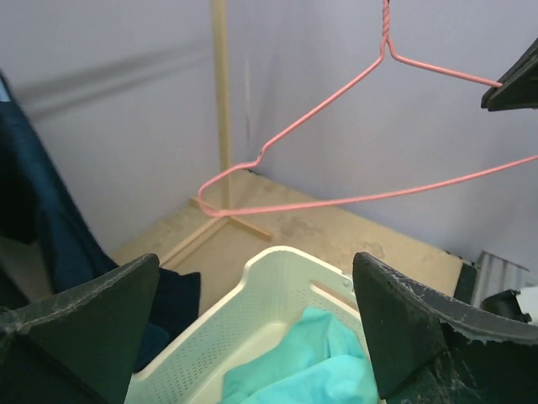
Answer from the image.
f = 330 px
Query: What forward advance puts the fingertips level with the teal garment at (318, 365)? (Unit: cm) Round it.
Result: 7
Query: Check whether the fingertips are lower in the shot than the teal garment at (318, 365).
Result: no
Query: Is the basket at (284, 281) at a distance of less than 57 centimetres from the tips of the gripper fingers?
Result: yes
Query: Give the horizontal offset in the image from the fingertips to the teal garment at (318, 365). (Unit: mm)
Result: right: 78
